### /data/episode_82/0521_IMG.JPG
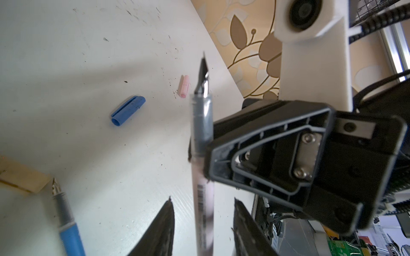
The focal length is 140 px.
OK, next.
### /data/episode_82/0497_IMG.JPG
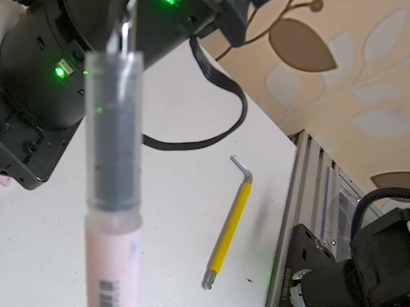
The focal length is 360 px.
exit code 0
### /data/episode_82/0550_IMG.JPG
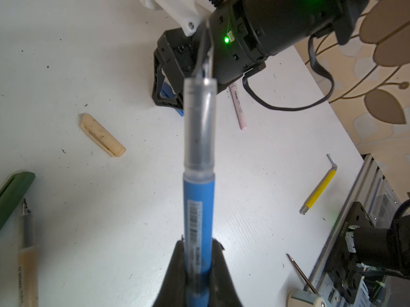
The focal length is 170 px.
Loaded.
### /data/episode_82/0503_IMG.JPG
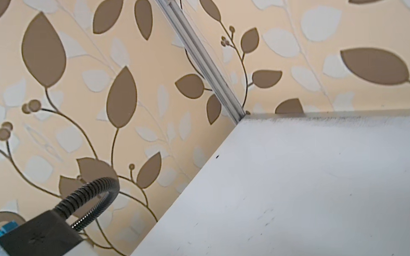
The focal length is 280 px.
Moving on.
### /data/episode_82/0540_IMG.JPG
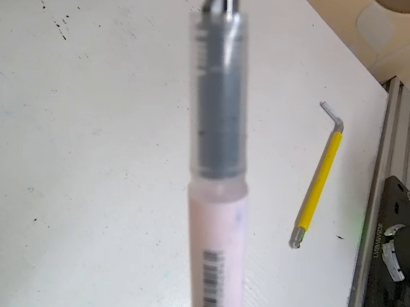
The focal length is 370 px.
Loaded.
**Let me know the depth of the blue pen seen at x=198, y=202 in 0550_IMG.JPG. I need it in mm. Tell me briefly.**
60 millimetres or so.

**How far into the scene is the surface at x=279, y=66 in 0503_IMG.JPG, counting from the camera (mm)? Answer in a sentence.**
The surface at x=279, y=66 in 0503_IMG.JPG sits about 708 millimetres away.

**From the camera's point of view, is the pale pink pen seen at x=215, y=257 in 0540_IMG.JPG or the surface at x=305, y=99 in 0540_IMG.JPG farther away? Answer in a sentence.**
That would be the surface at x=305, y=99 in 0540_IMG.JPG.

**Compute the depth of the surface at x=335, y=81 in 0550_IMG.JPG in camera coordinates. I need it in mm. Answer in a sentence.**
It's 530 millimetres away.

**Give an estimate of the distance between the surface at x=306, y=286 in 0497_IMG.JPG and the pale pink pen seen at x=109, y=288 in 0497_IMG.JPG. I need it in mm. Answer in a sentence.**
The distance is about 373 millimetres.

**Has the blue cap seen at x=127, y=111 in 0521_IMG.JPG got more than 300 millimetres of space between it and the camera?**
no

